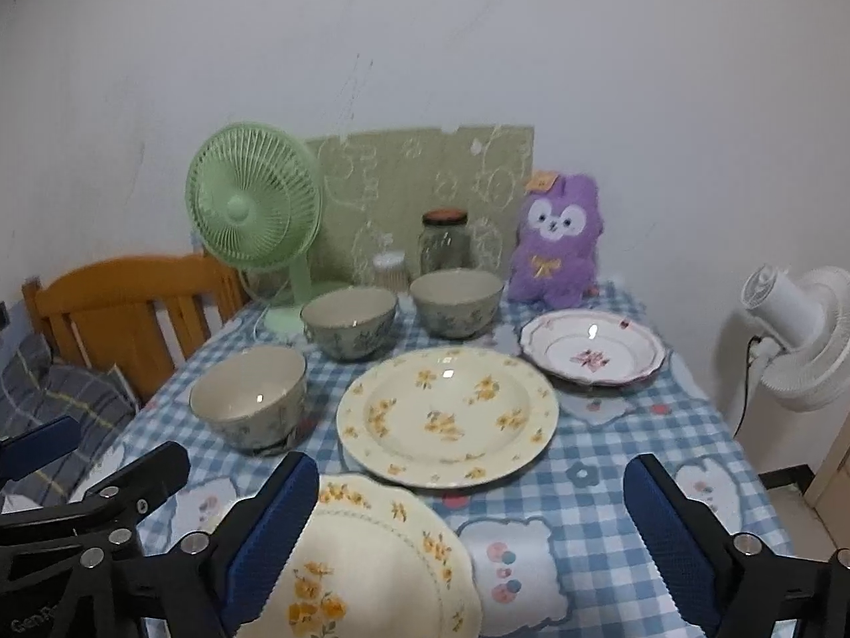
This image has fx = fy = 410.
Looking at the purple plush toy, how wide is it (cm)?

About 12.3 cm.

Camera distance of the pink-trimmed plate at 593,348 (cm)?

51.3 cm or so.

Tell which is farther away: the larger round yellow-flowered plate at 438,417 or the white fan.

The white fan is the more distant one.

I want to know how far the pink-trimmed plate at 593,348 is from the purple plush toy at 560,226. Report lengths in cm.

Approximately 20.3 cm.

